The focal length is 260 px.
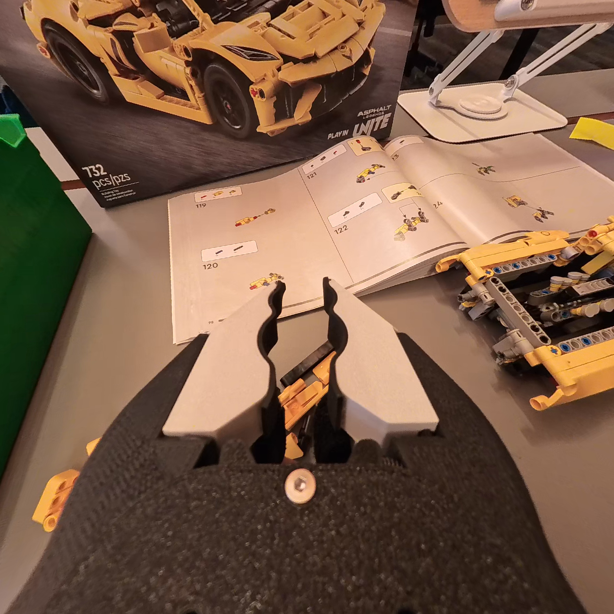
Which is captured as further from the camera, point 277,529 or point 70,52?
point 70,52

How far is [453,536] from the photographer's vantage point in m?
0.04

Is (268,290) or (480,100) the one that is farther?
(480,100)

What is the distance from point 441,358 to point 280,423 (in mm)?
132

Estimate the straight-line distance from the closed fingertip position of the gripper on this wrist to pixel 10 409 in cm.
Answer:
21.1

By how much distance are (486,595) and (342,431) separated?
135 millimetres

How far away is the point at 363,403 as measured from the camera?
0.07 metres

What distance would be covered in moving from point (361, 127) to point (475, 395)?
13.44 inches

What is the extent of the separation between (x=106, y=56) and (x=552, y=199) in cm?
46.5

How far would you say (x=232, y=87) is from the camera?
0.26 meters

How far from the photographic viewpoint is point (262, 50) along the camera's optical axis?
24.3 centimetres

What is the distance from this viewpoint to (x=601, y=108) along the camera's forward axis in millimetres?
422

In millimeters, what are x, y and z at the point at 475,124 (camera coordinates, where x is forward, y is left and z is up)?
(390, -254, 276)

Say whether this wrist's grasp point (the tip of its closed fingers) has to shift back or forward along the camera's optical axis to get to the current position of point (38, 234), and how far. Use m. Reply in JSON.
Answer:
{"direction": "forward", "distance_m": 0.049}

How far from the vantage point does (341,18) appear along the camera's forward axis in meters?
0.25

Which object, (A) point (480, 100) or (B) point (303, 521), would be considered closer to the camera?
(B) point (303, 521)

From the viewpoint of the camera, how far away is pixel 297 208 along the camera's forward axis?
287mm

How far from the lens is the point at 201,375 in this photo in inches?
3.04

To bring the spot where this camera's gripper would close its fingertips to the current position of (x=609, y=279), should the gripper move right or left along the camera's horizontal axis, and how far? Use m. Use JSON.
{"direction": "right", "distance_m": 0.213}

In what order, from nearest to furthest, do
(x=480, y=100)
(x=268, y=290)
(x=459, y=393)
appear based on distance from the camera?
(x=459, y=393), (x=268, y=290), (x=480, y=100)

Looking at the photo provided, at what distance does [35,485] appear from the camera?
0.521 feet

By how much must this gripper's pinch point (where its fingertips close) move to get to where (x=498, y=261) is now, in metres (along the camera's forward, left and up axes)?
(0.038, -0.142, 0.019)

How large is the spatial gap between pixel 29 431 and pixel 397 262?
29.6 centimetres

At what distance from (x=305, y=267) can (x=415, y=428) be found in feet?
0.64

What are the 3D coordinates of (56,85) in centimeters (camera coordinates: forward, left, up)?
(20.9, 20.3, 17.9)

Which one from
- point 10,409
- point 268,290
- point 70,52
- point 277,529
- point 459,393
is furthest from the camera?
point 70,52

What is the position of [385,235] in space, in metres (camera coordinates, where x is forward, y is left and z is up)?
(0.235, -0.071, 0.065)
